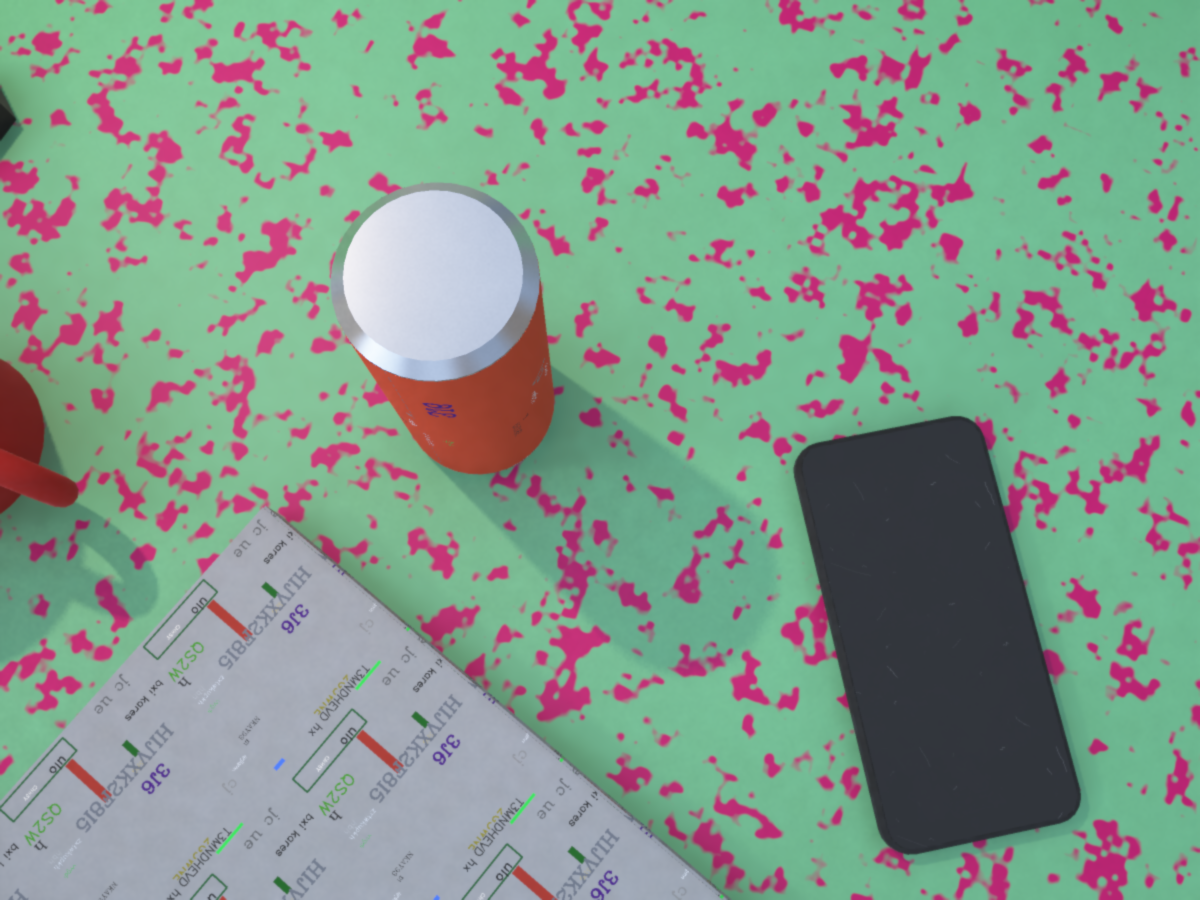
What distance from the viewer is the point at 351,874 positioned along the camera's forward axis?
0.382 m

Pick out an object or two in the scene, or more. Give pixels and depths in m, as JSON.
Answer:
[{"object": "can", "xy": [450, 322], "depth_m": 0.300}]

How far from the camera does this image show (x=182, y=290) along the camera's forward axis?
442 millimetres

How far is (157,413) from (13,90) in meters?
0.141

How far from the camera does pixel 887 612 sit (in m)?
0.411

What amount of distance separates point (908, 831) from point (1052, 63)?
11.42 inches

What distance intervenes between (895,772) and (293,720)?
198 mm

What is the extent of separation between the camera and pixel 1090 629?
419mm

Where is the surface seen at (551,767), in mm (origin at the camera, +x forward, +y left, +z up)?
(389, 16, -102)

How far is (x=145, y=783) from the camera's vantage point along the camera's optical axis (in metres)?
0.387

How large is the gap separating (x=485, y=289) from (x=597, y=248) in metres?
0.151

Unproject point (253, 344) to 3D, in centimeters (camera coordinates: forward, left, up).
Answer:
(43.8, 12.5, 3.8)

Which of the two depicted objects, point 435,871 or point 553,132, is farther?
point 553,132

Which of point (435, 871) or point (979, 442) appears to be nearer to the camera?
point (435, 871)

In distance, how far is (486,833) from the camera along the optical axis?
1.262ft

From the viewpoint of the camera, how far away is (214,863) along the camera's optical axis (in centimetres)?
38.2

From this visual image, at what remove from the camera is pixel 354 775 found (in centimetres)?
38.8

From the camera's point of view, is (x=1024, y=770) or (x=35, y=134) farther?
(x=35, y=134)
